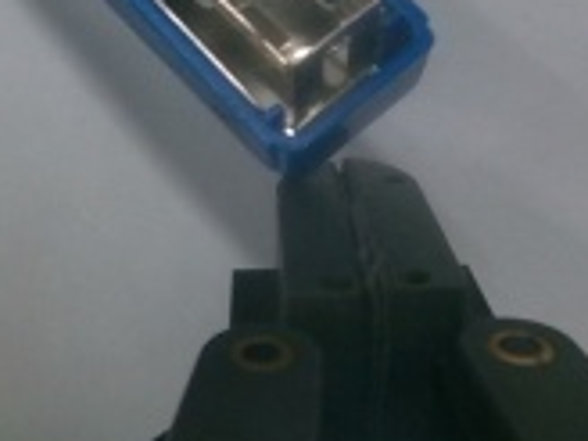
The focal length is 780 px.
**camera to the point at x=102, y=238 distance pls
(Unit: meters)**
0.118

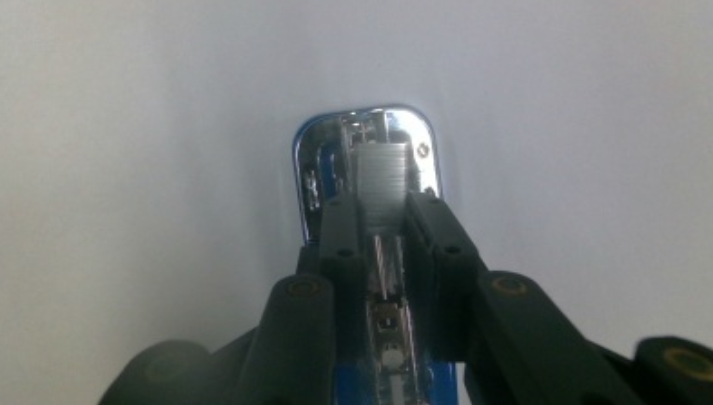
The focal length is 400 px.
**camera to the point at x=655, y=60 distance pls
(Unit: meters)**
0.160

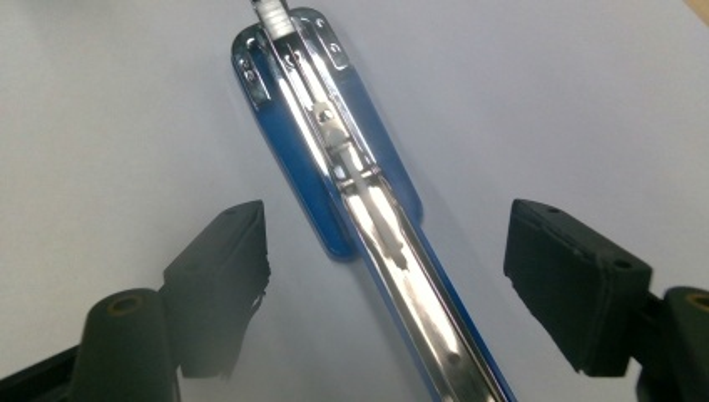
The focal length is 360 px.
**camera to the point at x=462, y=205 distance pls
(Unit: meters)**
0.172

